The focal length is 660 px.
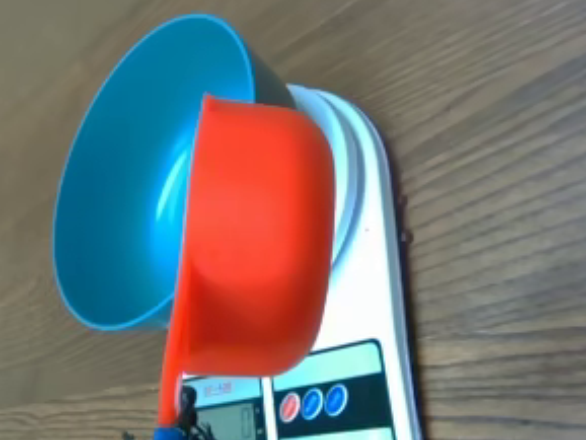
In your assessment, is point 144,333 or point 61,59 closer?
point 144,333

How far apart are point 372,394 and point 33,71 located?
567mm

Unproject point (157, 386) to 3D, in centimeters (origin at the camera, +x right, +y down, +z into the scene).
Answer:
(-9.1, 11.1, 42.9)

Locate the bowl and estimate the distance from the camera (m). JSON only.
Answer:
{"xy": [120, 189], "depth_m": 0.400}

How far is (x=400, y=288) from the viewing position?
1.028ft

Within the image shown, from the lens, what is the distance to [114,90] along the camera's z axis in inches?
14.94

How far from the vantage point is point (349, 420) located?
0.30m

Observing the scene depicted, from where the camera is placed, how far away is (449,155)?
0.34 m

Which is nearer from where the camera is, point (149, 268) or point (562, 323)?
point (562, 323)

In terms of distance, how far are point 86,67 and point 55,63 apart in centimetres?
4.7

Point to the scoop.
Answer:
(256, 260)

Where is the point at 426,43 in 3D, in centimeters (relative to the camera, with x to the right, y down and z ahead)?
(6.8, -9.3, 36.9)

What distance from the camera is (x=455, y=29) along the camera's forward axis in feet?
1.18

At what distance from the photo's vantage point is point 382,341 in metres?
0.30

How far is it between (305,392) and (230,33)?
174mm

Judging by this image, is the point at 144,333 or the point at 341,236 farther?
the point at 144,333

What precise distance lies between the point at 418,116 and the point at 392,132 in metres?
0.02

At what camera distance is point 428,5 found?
0.38 m

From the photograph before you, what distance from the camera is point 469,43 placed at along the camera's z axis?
34.9 centimetres
